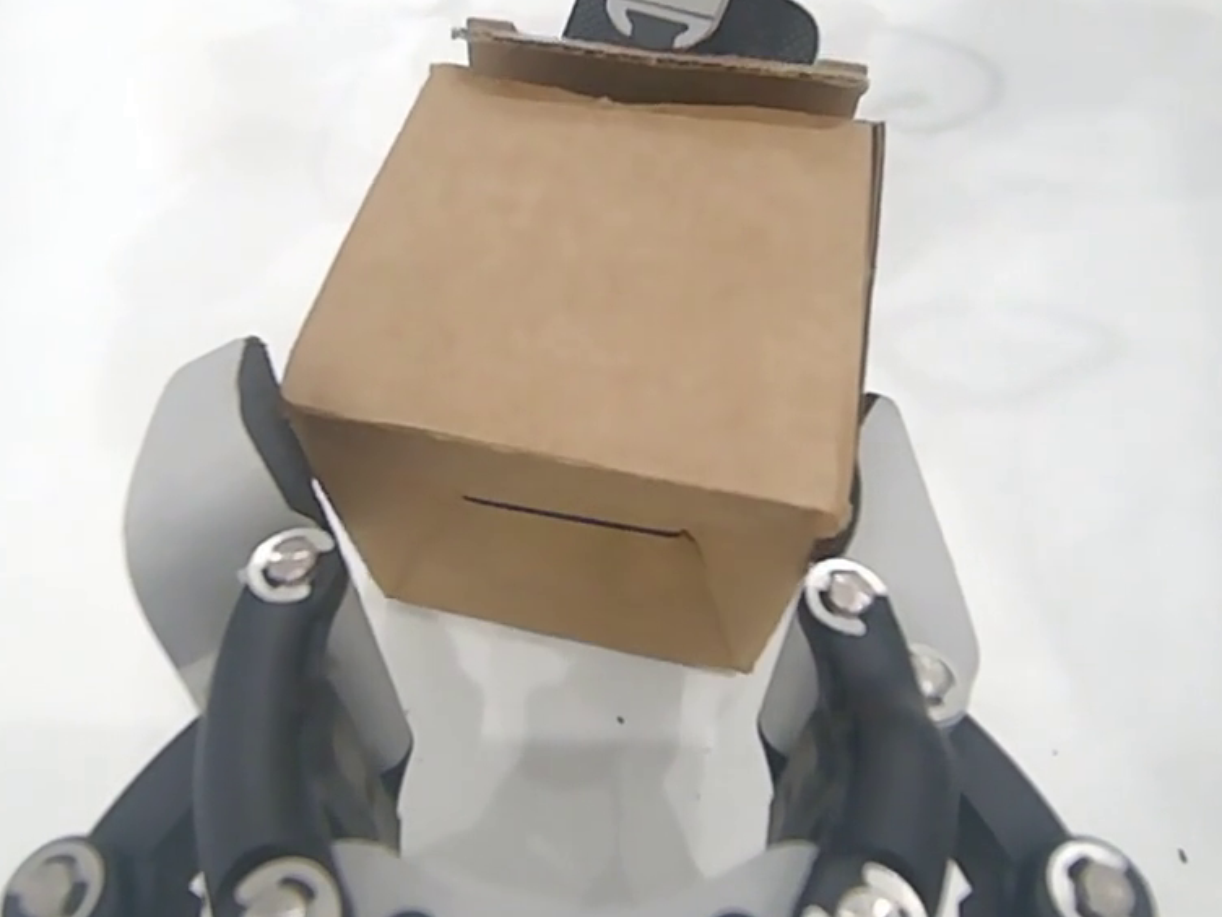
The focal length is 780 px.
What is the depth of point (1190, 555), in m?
0.183
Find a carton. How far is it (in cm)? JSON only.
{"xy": [576, 369], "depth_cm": 10.6}
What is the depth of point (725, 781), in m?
0.153
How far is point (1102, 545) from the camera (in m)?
0.184
